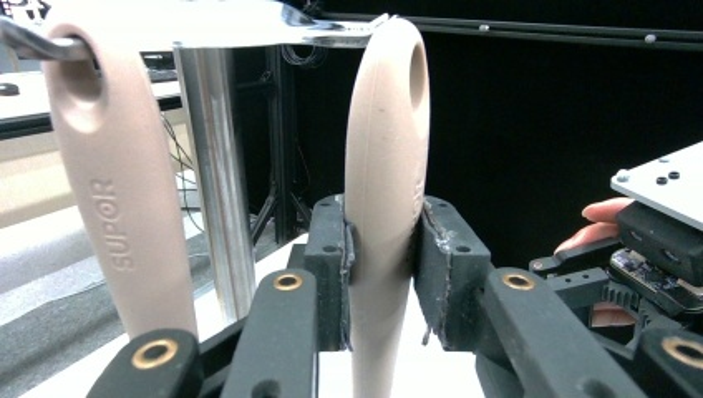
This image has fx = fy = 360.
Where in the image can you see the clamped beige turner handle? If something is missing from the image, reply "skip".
(382, 166)
